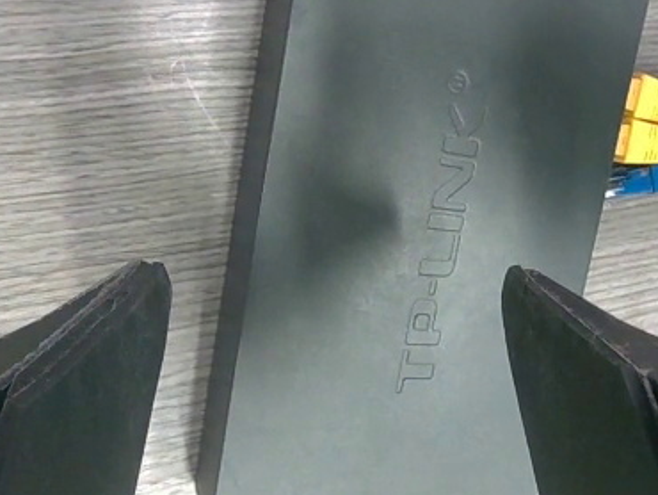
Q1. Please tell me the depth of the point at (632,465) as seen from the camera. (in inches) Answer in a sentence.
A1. Seen from the camera, the point at (632,465) lies at a depth of 3.3in.

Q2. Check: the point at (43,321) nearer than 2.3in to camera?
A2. no

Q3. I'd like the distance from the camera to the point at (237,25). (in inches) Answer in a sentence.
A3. In camera coordinates, the point at (237,25) has a depth of 6.8in.

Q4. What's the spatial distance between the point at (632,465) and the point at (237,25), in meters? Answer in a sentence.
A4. The point at (237,25) lies at a distance from the point at (632,465) of about 0.134m.

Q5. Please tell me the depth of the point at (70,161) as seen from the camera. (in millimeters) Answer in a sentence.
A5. The range from the camera to the point at (70,161) is 169mm.

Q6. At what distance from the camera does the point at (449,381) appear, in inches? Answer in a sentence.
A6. The point at (449,381) lies at roughly 7.5in from the camera.

